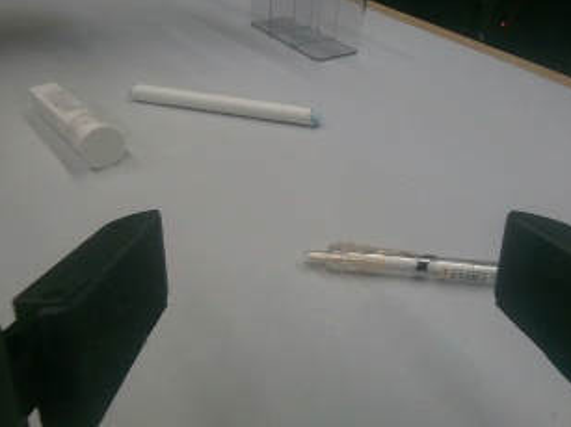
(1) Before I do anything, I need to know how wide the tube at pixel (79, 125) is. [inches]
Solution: About 0.9 in
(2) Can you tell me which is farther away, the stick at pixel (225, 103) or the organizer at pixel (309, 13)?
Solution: The organizer
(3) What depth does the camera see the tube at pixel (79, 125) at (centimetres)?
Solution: About 23.5 cm
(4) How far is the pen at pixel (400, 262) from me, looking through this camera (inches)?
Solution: About 7.8 in
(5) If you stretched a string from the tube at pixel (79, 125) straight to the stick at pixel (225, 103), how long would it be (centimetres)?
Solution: About 10.4 cm
